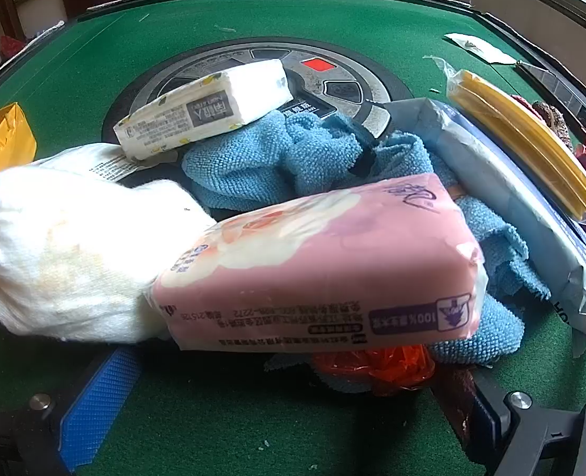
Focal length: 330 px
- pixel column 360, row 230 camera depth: 0.068 meters
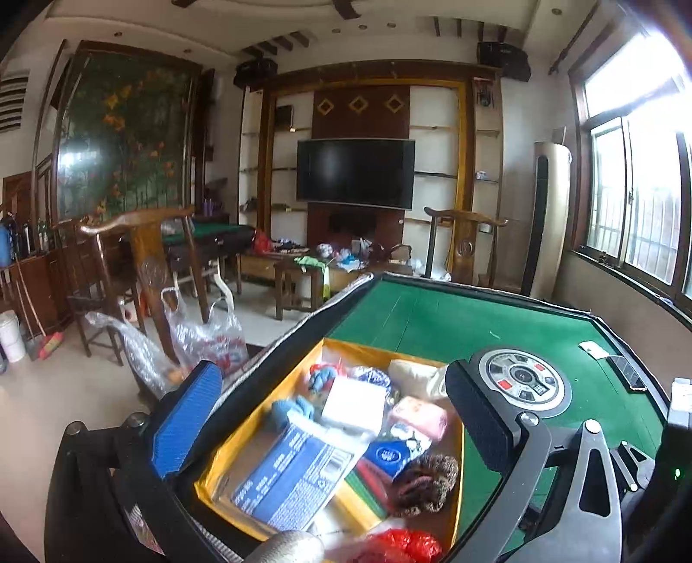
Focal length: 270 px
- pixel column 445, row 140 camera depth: 2.060 meters
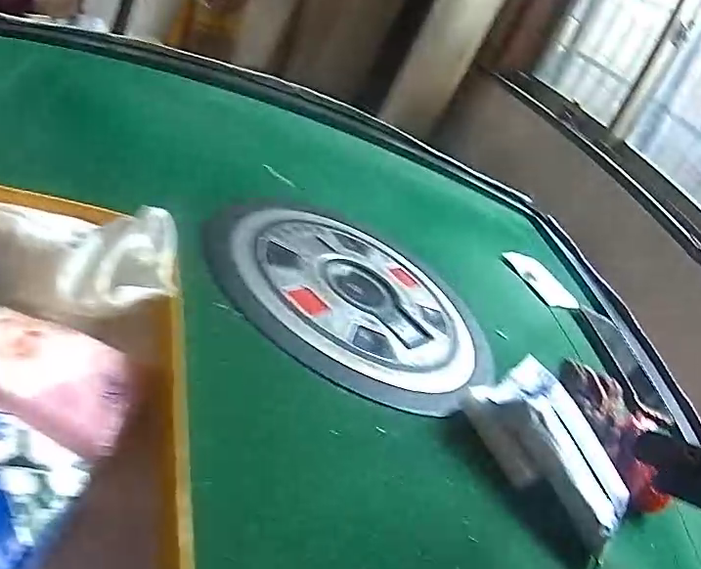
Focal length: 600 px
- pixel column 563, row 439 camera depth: 0.336 meters
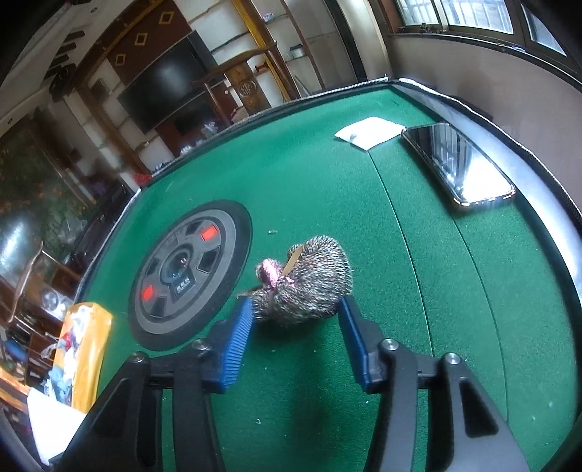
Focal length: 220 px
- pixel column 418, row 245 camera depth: 0.152 meters
